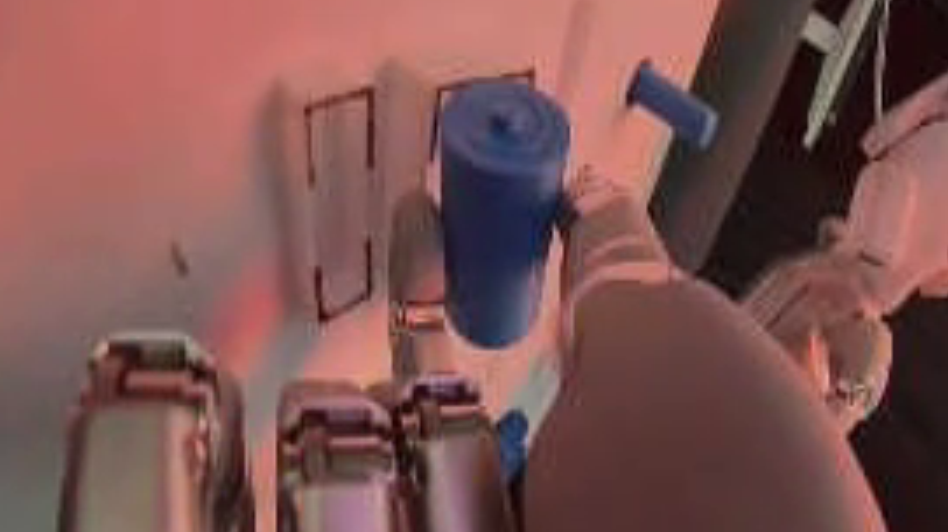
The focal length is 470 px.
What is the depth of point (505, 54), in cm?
15.0
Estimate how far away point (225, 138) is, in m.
0.094
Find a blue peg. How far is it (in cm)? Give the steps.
Position in the image: (673, 103)
Edges: (634, 78), (712, 137)
Span in pixels = √((712 − 634)² + (137 − 78)²) = 98 px
Real span ≈ 4.4 cm
Depth = focal length × real span / span in pixels = 470 × 4.4 / 98 = 21.1 cm
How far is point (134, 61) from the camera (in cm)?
6.8
